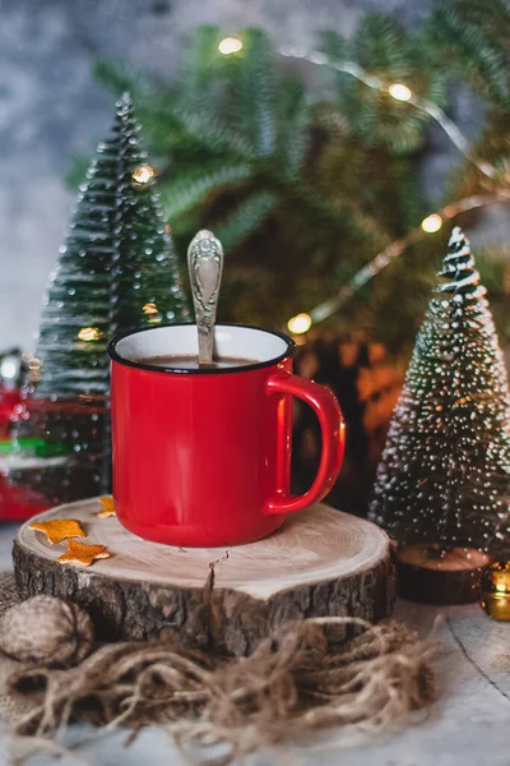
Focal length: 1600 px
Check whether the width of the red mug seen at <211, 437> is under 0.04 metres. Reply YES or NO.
NO
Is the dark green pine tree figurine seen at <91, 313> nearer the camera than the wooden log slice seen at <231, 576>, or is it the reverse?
It's the wooden log slice.
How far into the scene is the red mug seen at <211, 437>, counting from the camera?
About 71.7 centimetres from the camera.
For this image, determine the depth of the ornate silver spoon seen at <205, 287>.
That's 74.3 centimetres.
